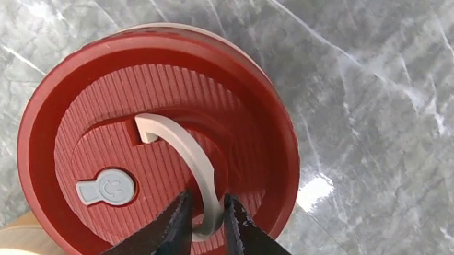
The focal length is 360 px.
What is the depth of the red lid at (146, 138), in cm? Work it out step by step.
Actual span: about 11.3 cm
Opposite edges: (17, 154), (290, 122)
Span in the image = sqrt((290 - 17)^2 + (154 - 122)^2) = 275 px
Distance = focal length * actual span / span in the image = 360 * 11.3 / 275 = 14.8 cm
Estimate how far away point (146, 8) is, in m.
0.196
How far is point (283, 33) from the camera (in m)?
0.194
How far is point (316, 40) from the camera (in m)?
0.193
